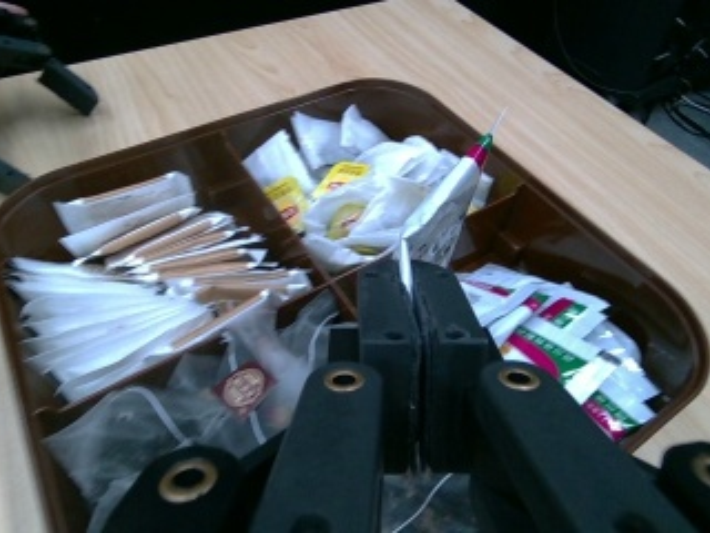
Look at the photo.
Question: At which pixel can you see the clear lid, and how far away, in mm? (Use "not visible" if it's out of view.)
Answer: not visible

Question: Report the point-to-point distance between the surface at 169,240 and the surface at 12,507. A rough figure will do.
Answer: 135 mm

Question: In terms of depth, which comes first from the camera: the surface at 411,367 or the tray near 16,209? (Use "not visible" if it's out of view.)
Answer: the surface at 411,367

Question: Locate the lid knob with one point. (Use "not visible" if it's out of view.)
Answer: not visible

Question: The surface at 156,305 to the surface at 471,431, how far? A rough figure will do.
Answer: 168 mm

